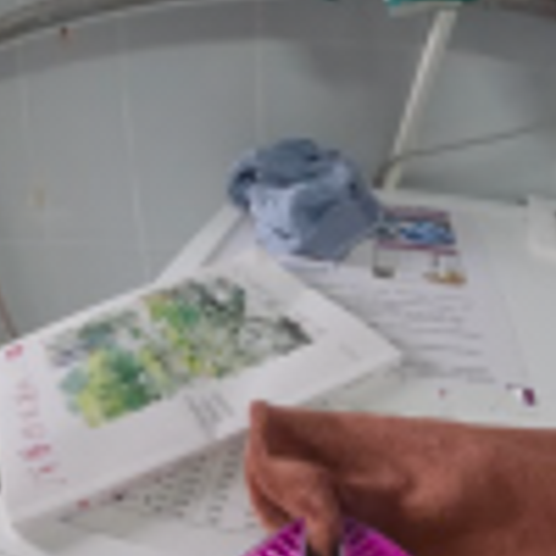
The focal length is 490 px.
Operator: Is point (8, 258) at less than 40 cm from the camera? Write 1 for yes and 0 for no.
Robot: 0
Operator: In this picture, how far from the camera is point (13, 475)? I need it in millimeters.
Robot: Its depth is about 204 mm.
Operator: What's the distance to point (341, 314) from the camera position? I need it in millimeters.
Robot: Approximately 331 mm.
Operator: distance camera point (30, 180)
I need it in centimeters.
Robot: 75.5 cm.
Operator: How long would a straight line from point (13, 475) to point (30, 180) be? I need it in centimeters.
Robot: Roughly 68.1 cm.
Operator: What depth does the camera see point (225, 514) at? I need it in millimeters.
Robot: Its depth is about 200 mm.
